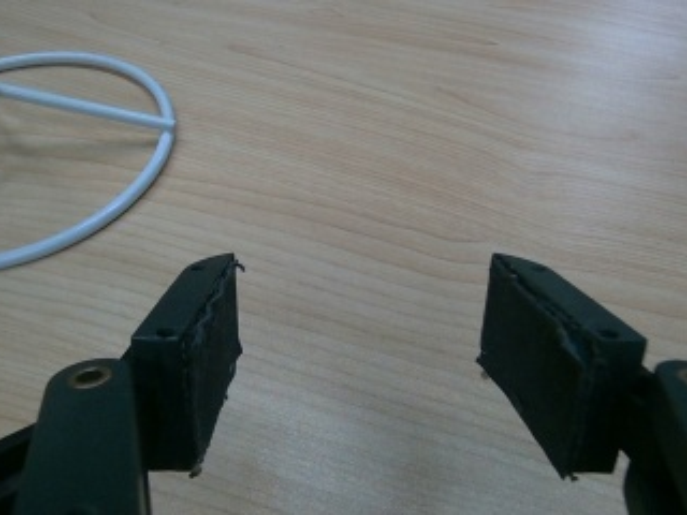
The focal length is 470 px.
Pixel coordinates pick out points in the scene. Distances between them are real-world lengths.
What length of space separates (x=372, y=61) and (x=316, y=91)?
0.042m

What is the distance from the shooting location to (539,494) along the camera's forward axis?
0.420 ft

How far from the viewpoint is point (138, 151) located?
0.649 feet

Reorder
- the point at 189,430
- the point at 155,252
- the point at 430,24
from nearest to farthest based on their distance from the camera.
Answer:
the point at 189,430, the point at 155,252, the point at 430,24

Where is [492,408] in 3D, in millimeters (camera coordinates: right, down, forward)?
(44, 45, 141)

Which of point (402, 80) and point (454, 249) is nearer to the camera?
point (454, 249)

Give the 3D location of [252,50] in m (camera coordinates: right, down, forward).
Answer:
(-0.050, -0.113, 0.252)

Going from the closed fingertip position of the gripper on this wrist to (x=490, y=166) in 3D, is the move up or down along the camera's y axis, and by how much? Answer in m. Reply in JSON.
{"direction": "up", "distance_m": 0.046}

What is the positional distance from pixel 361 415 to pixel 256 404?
0.031 meters

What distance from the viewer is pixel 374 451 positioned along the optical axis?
131 millimetres

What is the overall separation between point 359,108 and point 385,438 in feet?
0.508

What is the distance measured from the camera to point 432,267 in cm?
17.2

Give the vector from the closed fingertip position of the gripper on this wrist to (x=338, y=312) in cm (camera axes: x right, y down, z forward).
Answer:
(-0.5, 1.2, 4.5)

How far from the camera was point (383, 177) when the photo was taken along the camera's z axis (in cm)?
19.8

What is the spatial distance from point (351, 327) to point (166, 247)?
0.242 ft

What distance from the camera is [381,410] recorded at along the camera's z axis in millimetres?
138

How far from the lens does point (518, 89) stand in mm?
244

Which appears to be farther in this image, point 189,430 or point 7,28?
point 7,28

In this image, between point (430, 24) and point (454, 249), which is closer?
point (454, 249)

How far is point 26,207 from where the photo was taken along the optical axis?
17.6 centimetres

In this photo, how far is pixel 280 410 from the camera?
136 mm

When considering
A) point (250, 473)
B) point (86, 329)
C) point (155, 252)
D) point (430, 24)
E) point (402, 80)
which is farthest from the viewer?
point (430, 24)

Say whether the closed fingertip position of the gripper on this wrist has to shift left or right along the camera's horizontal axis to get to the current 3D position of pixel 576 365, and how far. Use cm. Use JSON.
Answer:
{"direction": "right", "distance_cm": 3.2}

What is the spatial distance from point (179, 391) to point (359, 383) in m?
0.083

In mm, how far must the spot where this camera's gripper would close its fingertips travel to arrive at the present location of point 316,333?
45

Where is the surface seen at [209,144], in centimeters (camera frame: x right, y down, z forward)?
(-5.9, -5.0, 20.4)

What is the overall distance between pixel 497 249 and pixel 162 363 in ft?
0.464
